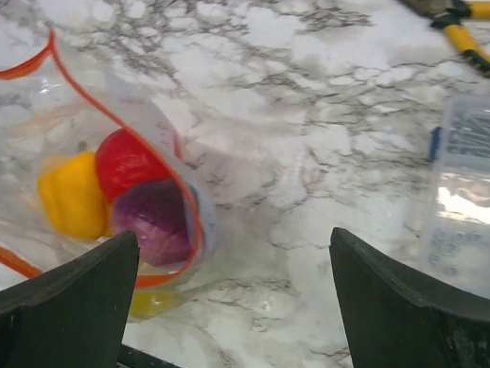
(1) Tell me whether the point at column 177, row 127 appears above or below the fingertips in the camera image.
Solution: above
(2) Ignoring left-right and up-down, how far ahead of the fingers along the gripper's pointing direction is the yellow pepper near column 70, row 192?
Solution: approximately 4.8 inches
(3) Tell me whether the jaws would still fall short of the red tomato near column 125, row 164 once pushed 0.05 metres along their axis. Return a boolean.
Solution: true
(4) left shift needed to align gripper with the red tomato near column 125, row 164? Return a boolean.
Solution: true
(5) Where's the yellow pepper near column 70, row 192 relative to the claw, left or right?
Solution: left
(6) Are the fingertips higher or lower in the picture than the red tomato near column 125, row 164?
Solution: lower
